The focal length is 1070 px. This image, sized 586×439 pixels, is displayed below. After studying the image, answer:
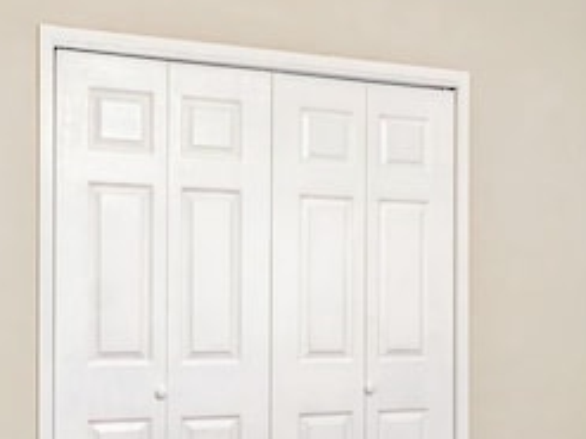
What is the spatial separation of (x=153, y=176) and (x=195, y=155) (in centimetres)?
17

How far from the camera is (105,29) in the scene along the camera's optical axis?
356cm

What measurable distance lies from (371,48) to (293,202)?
66 cm

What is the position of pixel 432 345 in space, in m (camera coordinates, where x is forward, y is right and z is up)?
(4.01, 0.53, -0.48)

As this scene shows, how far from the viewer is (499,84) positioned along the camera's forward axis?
4.19m

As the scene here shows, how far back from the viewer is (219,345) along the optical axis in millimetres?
3657

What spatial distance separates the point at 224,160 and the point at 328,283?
585 millimetres

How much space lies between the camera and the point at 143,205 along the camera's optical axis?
11.7 ft

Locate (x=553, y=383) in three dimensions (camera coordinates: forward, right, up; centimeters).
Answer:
(419, 103, -65)

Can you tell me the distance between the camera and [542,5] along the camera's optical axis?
429 centimetres

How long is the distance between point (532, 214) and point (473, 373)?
0.67 metres

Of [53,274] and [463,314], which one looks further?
[463,314]

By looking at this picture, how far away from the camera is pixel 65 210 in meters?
3.46

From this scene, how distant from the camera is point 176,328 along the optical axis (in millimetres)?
3598

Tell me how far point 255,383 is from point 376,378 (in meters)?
0.48

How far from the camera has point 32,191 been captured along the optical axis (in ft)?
11.2

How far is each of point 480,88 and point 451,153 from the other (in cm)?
28

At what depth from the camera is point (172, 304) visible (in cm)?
359

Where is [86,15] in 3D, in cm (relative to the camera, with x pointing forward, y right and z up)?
(354, -67, 66)
